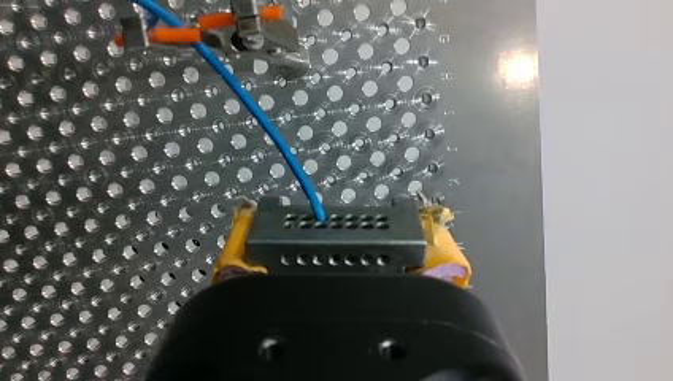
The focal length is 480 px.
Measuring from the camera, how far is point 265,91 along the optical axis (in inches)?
11.87

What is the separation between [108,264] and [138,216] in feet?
0.133

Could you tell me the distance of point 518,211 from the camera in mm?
310

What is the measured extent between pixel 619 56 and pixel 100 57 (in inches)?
12.28

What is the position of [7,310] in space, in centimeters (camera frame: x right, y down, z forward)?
(-22.5, 7.2, 32.5)

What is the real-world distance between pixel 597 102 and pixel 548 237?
9.1 cm

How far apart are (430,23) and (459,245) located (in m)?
0.141

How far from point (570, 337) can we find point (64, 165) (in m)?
0.355

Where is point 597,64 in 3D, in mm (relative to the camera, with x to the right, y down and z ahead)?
(159, -86, 295)

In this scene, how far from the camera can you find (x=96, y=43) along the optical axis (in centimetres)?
27.9

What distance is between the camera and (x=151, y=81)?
0.935 ft

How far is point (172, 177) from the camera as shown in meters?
0.306

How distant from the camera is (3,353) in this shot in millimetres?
334

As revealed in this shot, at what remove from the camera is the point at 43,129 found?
0.953ft

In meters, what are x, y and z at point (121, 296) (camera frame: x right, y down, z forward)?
(-0.149, 0.063, 0.328)

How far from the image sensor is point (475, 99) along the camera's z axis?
29.4cm

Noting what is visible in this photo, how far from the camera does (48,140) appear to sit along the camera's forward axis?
0.292 m

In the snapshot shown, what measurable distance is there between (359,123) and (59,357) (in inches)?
10.35
